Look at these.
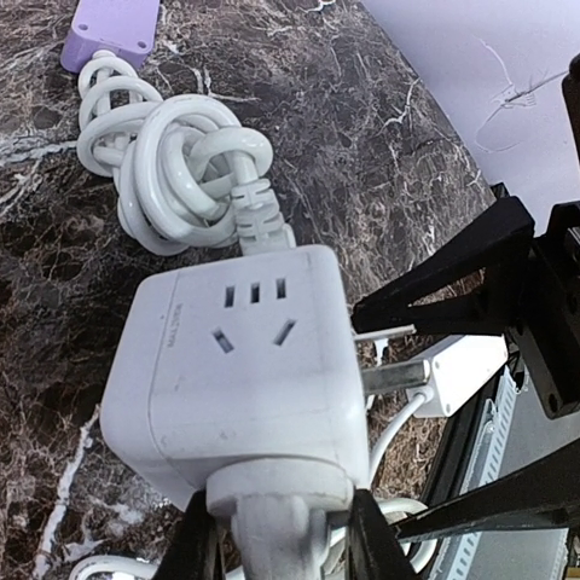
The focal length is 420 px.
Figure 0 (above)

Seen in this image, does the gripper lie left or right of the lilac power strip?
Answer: right
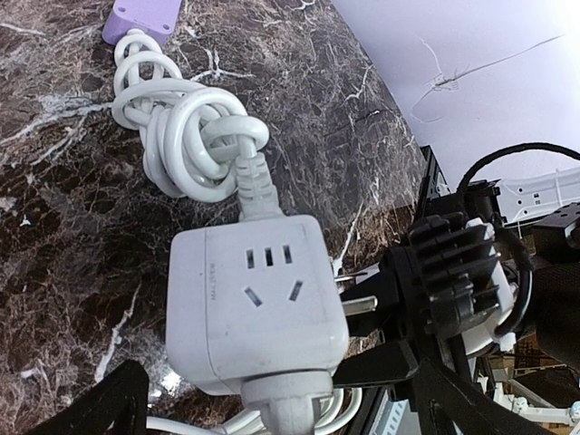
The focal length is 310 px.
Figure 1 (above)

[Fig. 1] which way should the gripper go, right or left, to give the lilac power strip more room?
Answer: right
